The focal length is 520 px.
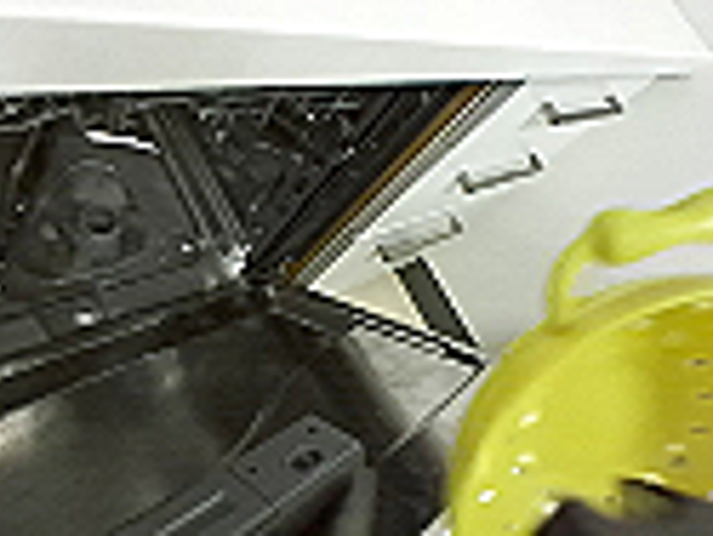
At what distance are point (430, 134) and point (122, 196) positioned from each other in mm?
537

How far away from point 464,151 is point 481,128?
0.200 ft

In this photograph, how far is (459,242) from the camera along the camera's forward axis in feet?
3.893

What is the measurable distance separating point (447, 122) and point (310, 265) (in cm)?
34.8

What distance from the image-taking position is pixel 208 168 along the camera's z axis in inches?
37.19

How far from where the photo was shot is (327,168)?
0.768m

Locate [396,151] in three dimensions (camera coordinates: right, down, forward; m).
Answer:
(0.054, -0.157, 0.692)

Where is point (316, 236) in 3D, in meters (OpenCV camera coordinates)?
(-0.063, -0.051, 0.842)

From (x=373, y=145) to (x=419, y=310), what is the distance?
694 mm

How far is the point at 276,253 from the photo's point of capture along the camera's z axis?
0.895 meters

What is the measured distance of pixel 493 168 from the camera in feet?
2.705

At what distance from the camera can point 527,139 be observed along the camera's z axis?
31.41 inches

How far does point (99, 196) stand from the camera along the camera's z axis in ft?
2.838

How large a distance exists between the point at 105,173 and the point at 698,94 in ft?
3.247

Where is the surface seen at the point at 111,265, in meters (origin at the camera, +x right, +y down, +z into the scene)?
(-0.379, -0.004, 0.838)

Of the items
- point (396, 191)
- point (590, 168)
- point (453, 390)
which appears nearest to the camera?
point (453, 390)

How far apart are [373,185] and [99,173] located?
465mm

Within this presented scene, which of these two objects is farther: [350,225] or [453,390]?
[350,225]

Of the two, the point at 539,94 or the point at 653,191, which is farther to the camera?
the point at 653,191

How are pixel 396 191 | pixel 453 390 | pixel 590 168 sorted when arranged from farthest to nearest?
pixel 590 168 > pixel 396 191 > pixel 453 390

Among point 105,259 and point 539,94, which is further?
point 105,259

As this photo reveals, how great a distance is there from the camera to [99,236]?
32.73 inches

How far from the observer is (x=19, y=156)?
2.663ft
